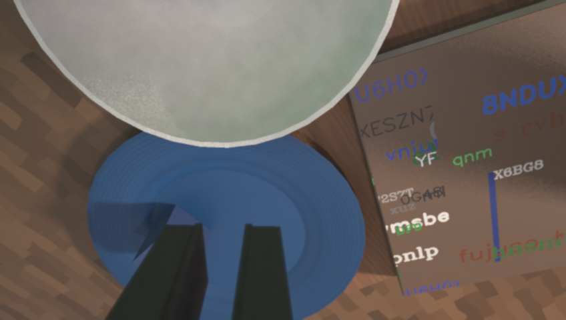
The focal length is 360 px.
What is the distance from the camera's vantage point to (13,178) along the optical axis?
0.294 meters

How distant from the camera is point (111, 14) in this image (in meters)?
0.204

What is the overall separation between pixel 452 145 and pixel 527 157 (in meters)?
0.052

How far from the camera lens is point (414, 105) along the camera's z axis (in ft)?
0.737

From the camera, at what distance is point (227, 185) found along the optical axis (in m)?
0.282

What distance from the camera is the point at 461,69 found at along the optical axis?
0.212m

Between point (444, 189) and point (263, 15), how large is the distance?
171 millimetres

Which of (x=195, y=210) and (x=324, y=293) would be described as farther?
(x=324, y=293)

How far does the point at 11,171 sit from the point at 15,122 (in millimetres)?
48

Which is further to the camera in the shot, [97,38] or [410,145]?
[410,145]

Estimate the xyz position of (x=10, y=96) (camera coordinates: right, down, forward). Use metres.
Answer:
(-0.197, -0.046, 0.258)

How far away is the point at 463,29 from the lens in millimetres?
218

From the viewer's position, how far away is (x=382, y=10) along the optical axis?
0.545ft

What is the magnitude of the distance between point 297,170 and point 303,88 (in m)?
0.076

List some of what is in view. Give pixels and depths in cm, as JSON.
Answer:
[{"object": "plate", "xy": [224, 207], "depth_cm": 29.3}, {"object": "book", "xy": [470, 148], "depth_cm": 23.8}]

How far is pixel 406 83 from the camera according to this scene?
0.715ft

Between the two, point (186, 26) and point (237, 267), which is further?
point (237, 267)

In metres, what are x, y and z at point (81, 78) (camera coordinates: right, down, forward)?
(-0.104, -0.042, 0.183)
